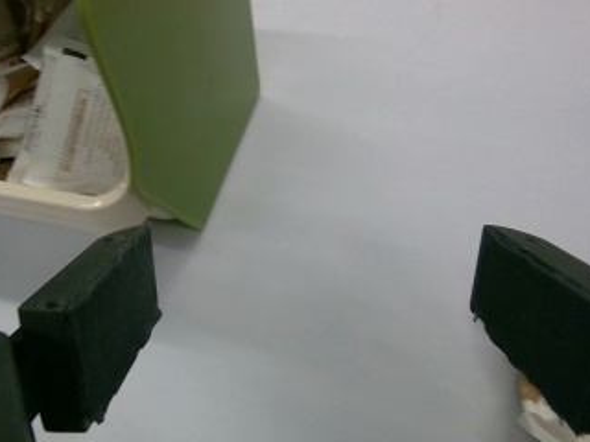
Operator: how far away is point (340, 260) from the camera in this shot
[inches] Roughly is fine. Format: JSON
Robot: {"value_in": 8}
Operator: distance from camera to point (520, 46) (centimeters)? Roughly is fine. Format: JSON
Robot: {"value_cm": 30}
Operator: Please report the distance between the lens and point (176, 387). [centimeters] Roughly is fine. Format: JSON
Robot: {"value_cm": 16}
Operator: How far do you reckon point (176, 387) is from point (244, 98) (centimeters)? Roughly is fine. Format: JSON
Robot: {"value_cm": 16}
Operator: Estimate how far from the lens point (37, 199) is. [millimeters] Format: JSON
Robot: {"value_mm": 136}
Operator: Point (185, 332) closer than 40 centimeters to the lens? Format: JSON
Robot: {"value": true}
